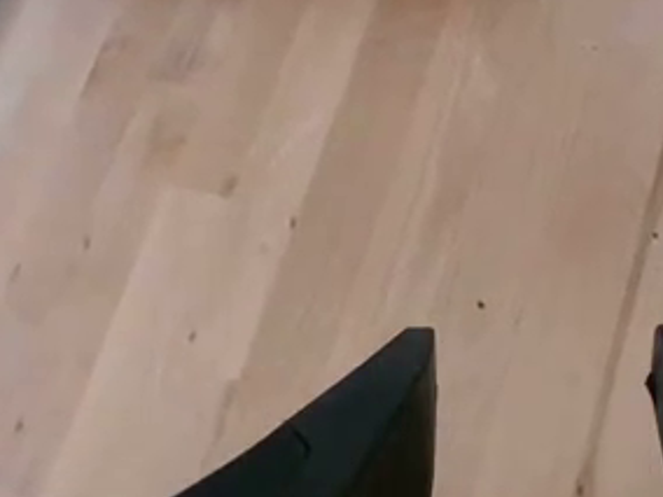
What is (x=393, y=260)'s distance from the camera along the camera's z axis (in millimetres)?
407

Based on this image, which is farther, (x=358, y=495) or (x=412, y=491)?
(x=412, y=491)

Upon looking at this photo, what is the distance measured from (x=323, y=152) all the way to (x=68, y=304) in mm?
178

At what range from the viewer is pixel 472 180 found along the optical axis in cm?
40.2

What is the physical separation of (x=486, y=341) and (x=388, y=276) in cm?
6.5

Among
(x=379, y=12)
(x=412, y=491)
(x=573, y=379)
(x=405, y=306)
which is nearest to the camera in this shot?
(x=412, y=491)

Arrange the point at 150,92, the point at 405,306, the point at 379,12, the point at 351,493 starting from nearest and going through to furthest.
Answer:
the point at 351,493, the point at 405,306, the point at 379,12, the point at 150,92

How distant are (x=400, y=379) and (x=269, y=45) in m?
0.425

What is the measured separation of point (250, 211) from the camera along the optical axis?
45.2 centimetres

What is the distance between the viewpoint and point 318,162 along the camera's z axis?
17.49 inches

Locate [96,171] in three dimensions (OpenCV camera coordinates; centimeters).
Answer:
(-14.4, -4.9, 50.7)

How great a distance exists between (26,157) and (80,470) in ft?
0.690

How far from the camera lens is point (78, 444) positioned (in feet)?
1.481

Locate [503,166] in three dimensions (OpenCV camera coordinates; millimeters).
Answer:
(93, -44, 397)

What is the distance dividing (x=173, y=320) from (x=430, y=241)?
15.5cm

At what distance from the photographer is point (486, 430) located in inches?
14.18

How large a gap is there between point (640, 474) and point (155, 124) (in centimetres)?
35.3

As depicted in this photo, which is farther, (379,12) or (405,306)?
(379,12)

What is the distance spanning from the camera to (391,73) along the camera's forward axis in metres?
0.443

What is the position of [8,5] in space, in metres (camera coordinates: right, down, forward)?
(-0.228, -0.175, 0.587)

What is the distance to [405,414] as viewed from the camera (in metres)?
0.082

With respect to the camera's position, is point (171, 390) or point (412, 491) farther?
point (171, 390)

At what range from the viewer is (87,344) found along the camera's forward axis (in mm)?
470
